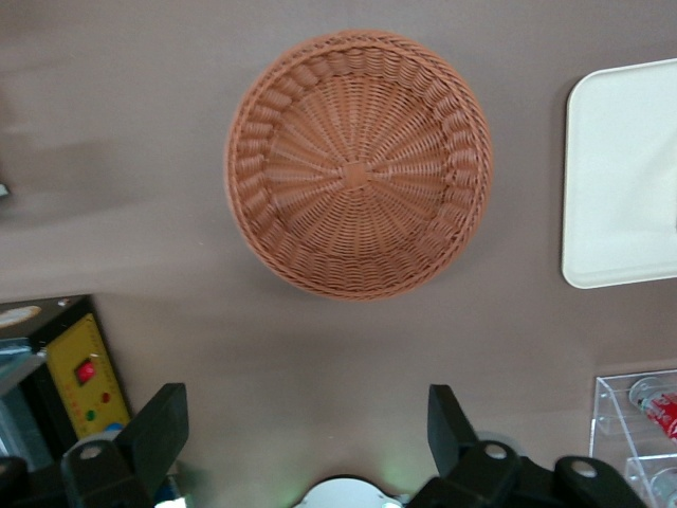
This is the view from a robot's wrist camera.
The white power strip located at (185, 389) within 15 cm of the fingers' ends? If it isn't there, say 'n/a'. n/a
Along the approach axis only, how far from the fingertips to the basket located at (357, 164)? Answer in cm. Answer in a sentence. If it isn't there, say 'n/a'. The basket located at (357, 164) lies ahead of the gripper tips, along the gripper axis, by 34.5 cm.
